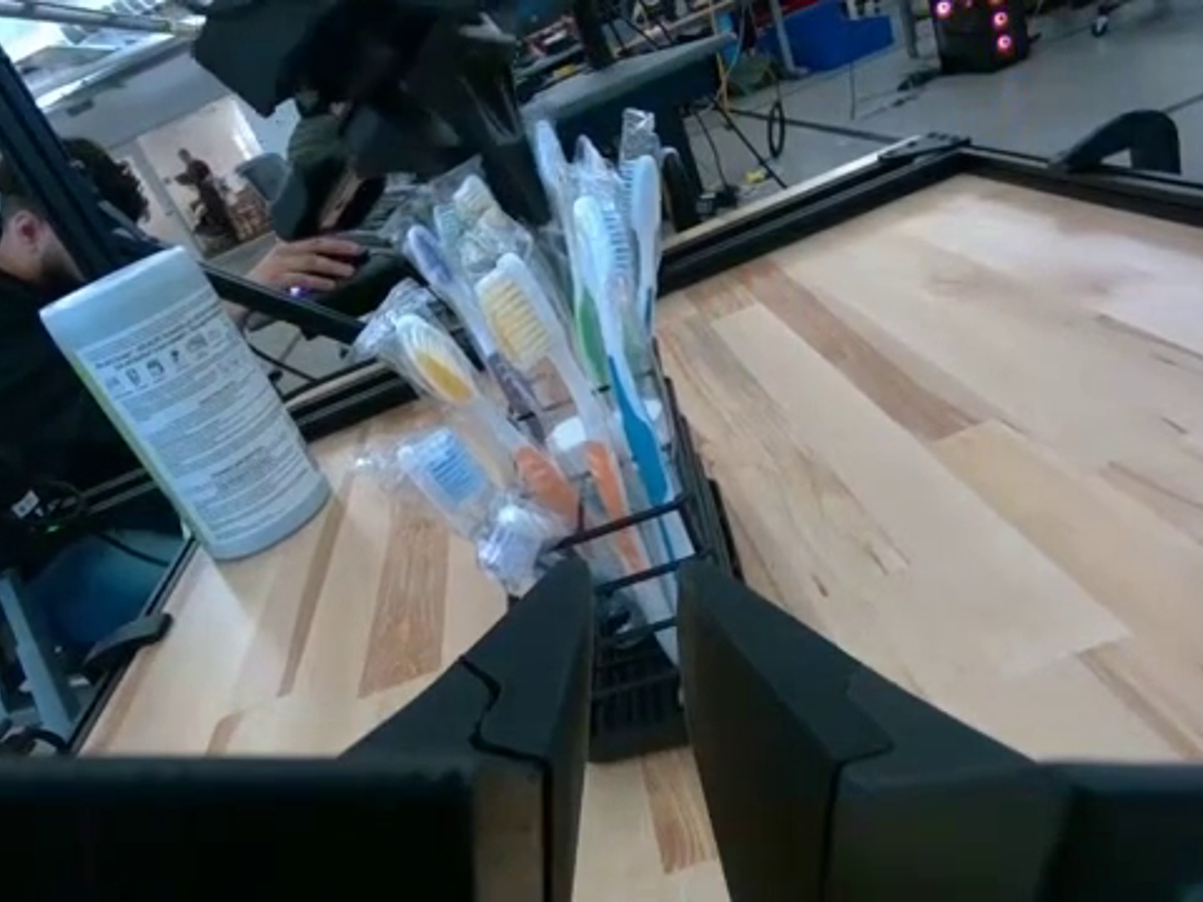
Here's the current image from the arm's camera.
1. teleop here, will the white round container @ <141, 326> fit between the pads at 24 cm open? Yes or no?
yes
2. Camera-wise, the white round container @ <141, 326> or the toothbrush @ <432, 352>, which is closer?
the toothbrush
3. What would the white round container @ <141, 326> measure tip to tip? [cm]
roughly 21.3 cm
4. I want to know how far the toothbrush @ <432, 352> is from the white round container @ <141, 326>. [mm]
roughly 392 mm
